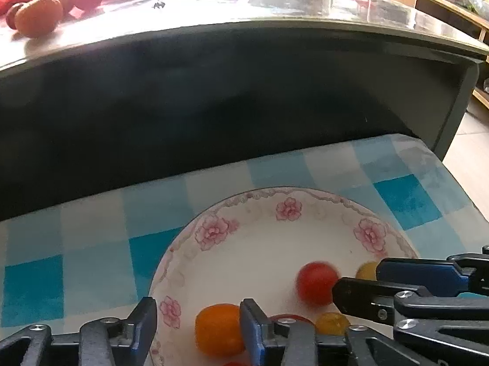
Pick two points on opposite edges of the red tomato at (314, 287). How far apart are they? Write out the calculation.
Real size ≈ 2.8 cm
Edges: (309, 305), (322, 262)
Size in the image = √((322 − 309)² + (305 − 262)²) = 45 px
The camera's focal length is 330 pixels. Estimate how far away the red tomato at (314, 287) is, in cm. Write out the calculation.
Distance from the camera = focal length × real size ÷ size in the image = 330 × 2.8 ÷ 45 = 20.5 cm
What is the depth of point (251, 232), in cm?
23.6
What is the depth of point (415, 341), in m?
0.084
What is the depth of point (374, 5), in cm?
26.1
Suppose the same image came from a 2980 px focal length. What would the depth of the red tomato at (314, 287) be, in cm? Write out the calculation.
Distance from the camera = focal length × real size ÷ size in the image = 2980 × 2.8 ÷ 45 = 185.4 cm
